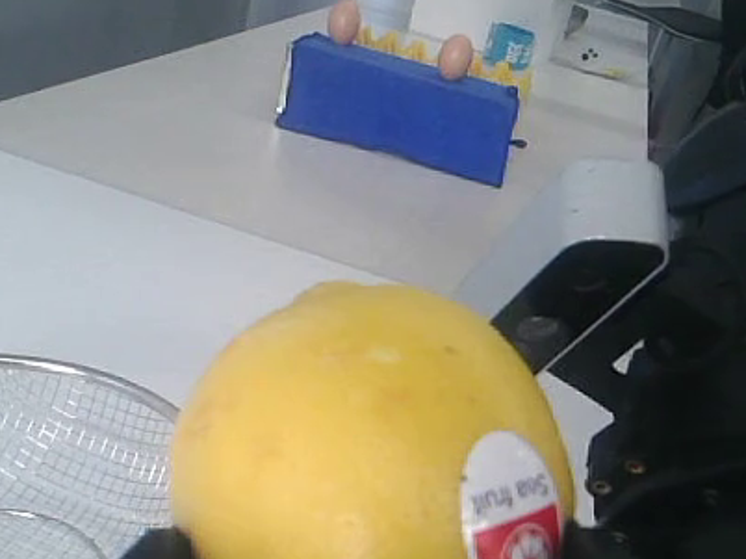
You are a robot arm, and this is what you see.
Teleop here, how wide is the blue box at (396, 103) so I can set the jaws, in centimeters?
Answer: The span of the blue box at (396, 103) from edge to edge is 11.4 centimeters.
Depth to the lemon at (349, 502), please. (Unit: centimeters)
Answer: The distance from the camera to the lemon at (349, 502) is 10.2 centimeters.
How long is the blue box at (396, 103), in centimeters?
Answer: The length of the blue box at (396, 103) is about 28.0 centimeters.
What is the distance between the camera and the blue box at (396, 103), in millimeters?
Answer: The blue box at (396, 103) has a depth from the camera of 1094 millimeters.
